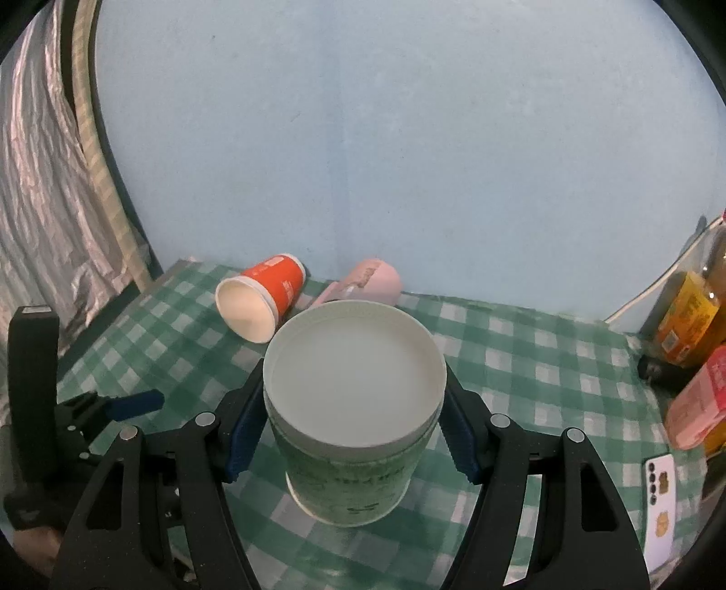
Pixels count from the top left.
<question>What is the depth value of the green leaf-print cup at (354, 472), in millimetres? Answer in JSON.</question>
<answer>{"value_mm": 79}</answer>
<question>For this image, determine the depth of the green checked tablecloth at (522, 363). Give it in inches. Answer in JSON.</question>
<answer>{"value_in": 11.2}</answer>
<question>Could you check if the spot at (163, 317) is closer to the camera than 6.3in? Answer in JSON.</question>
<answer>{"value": false}</answer>
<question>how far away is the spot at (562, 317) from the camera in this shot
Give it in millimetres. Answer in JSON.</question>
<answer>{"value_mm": 327}</answer>
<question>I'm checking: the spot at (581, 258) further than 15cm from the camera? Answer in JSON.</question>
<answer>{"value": true}</answer>
